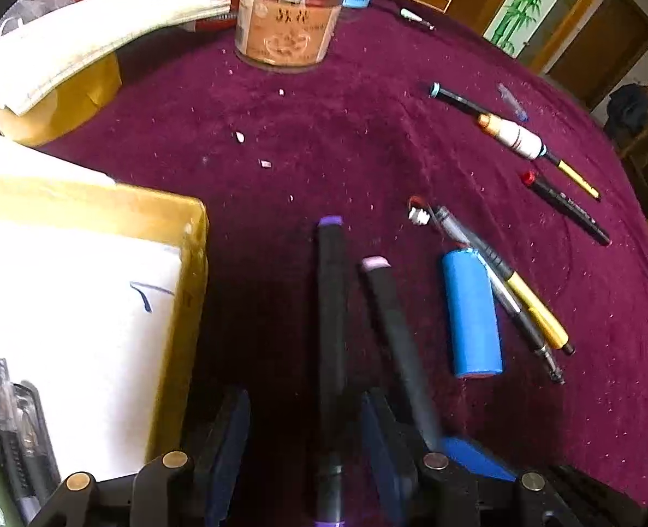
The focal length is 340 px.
Quick one: the spot at pixel [391, 504] or the spot at pixel [218, 124], which is farther out from the camera? The spot at pixel [218, 124].
Quick one: the spot at pixel [181, 525] or the spot at pixel [40, 480], which is farther out from the camera? The spot at pixel [40, 480].
Quick one: the spot at pixel [215, 485] or the spot at pixel [226, 103], which is farther out from the camera? The spot at pixel [226, 103].
If I drew a straight line from the spot at pixel [81, 272] to the spot at pixel [215, 485], how long would it be in cm? Roughly 12.0 centimeters.
Q: distance between the spot at pixel [391, 504] and the spot at pixel [226, 103] in cm? Roughly 24.3 centimeters.
Quick one: depth of the spot at pixel [81, 272] in cm? Roughly 12.9 centimeters.
